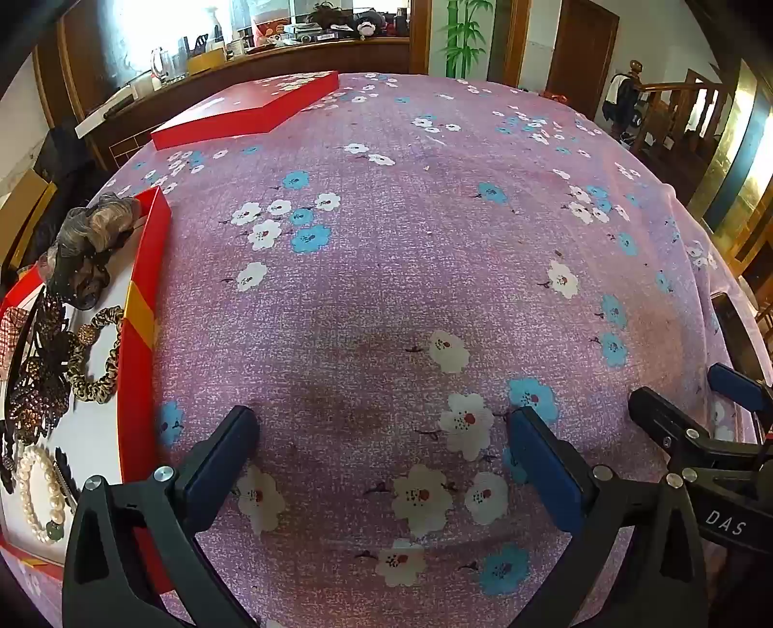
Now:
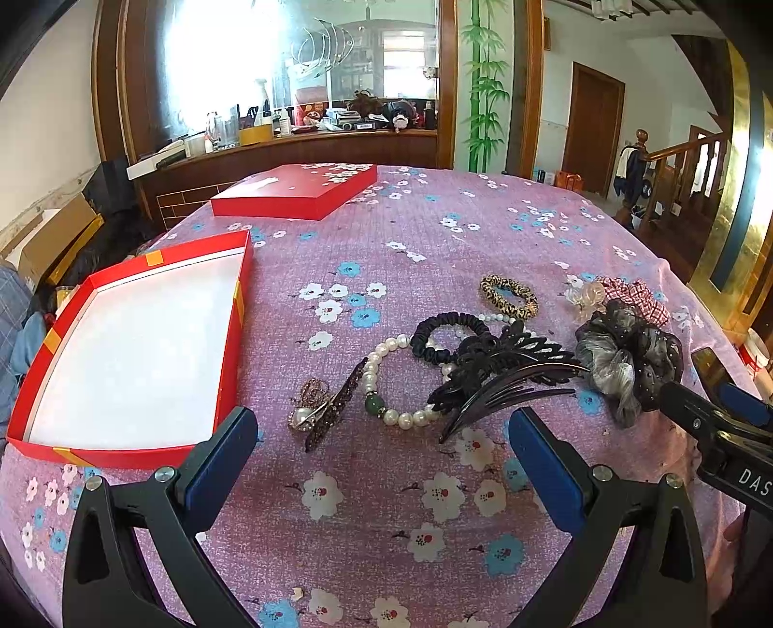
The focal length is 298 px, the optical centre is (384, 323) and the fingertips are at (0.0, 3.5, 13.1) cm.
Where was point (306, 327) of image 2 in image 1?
[235, 258]
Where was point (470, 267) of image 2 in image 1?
[449, 168]
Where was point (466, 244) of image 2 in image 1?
[444, 145]
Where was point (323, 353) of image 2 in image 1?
[255, 293]
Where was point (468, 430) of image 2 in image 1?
[457, 397]
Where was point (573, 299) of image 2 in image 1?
[580, 214]
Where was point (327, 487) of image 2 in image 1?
[264, 488]
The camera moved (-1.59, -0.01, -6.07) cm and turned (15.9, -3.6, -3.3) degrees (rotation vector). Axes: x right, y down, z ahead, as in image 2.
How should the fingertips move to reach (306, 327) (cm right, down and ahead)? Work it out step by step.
Same point in image 1: (235, 258)
Lens distortion: too large to triangulate
Depth by eye ≈ 23.4 cm
Right of the camera ≈ -6.3 cm
Down from the camera ≈ 0.3 cm
From the fingertips = (right, down, depth) - fingertips = (-6.3, 0.3, 23.4) - (0.0, 3.5, 13.1) = (-6.3, -3.2, 10.3) cm
Is that point where the fingertips would close? no
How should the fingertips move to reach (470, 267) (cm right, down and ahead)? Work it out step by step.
Same point in image 1: (449, 168)
Lens distortion: too large to triangulate
Depth by eye ≈ 30.3 cm
Right of the camera ≈ 9.1 cm
Down from the camera ≈ -5.9 cm
From the fingertips = (right, down, depth) - fingertips = (9.1, -5.9, 30.3) - (0.0, 3.5, 13.1) = (9.1, -9.4, 17.2) cm
Is that point where the fingertips would close? no
